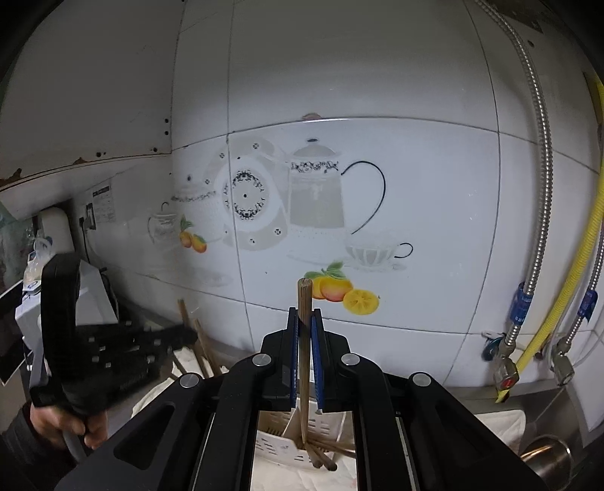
Behind the surface at (x=373, y=194), at a greater camera distance, sits the surface at (x=150, y=283), by 22.9 cm.
Behind the surface at (x=245, y=132), at a greater camera distance, sits the surface at (x=264, y=289), by 7.2 cm.
Behind the holder near (x=279, y=445), at a greater camera distance, sits the surface at (x=353, y=345), by 8.5 cm.
From the lens, the surface at (x=412, y=317) is about 26.4 cm away.
